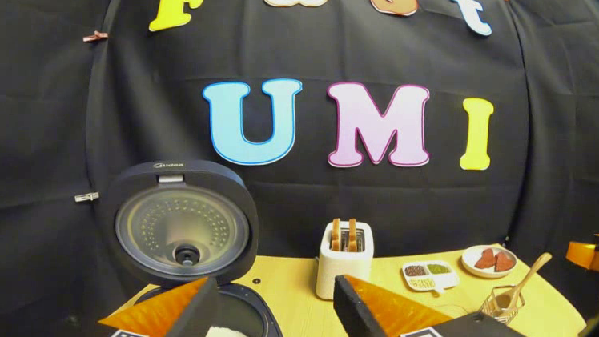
Does the camera see pixel column 122, row 1 at a greater distance than the white toaster at column 346, row 256?
Options: No | Yes
Yes
How far from the white toaster at column 346, row 256 is pixel column 390, row 193?
Options: 30 inches | 66 inches | 14 inches
14 inches
What's the depth to pixel column 157, row 213?
Options: 18 inches | 13 inches
13 inches
Please tell me the depth of pixel column 335, row 170 as seen from the camera.
Options: 31 inches | 15 inches | 7 inches
31 inches
